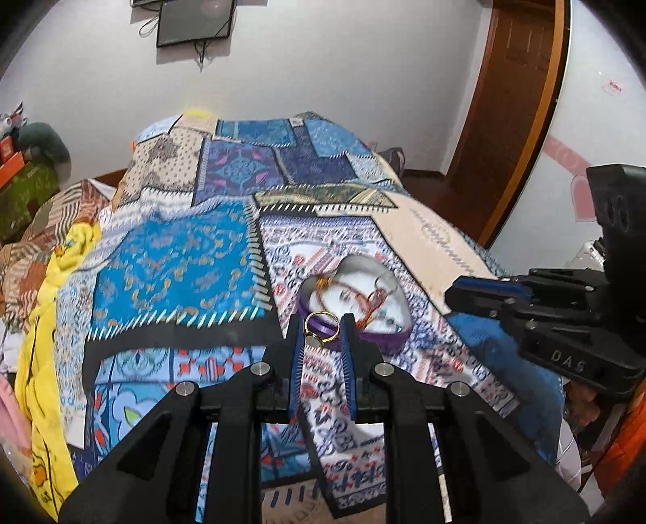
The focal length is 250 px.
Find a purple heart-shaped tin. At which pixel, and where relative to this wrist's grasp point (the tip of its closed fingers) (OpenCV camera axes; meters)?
[398,329], offset (0.061, 0.022, 0.061)

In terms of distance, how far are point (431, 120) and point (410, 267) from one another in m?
1.944

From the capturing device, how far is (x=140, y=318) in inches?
7.15

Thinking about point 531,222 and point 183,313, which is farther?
point 531,222

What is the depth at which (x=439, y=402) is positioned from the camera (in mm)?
64

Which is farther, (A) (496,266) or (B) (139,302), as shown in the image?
(A) (496,266)

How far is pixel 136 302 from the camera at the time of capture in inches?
7.94

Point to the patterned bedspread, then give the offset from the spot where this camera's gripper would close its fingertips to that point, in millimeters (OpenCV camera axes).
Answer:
(182, 261), offset (-158, -33, 116)

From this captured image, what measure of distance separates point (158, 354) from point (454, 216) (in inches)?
80.47

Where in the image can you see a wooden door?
[513,100]

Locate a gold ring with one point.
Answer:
(321, 327)

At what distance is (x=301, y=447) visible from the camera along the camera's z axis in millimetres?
142

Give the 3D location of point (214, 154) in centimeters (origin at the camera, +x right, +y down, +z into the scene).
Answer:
(-27.7, -26.6, 54.5)

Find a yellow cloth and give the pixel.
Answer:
[40, 323]

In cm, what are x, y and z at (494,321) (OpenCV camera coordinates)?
(19.5, 7.0, 22.9)

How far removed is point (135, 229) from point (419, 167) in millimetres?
2212

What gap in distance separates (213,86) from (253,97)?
25.0 cm

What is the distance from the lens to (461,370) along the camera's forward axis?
0.611 ft

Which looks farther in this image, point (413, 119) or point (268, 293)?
point (413, 119)

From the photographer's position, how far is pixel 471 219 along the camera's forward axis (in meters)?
1.782

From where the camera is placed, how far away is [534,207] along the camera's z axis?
0.841 meters

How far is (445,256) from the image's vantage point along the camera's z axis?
1.112ft
